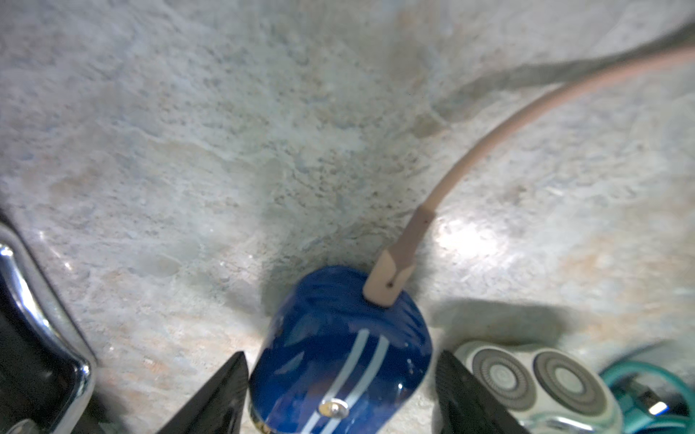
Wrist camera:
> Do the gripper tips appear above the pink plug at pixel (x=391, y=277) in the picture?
No.
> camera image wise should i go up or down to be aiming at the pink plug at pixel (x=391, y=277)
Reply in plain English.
For the jaws to point directly at the pink plug at pixel (x=391, y=277), the camera frame direction is up.
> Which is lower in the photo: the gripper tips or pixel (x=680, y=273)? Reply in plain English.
The gripper tips are lower in the photo.
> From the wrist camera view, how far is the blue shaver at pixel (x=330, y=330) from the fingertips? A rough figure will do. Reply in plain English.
The Euclidean distance from the gripper fingertips to the blue shaver at pixel (x=330, y=330) is 3 centimeters.
